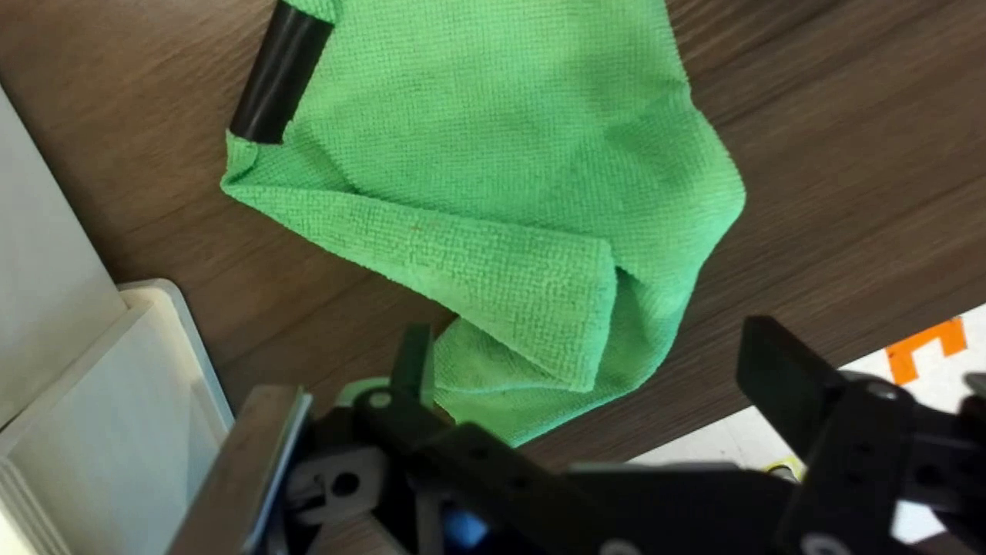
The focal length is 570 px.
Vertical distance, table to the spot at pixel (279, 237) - 0 millimetres
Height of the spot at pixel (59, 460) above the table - 87 millimetres
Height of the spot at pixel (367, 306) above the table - 0 millimetres
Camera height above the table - 215 millimetres
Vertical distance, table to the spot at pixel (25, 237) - 35 millimetres
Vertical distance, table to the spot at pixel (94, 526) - 91 millimetres
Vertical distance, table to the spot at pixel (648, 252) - 58 millimetres
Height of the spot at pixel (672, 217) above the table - 54 millimetres
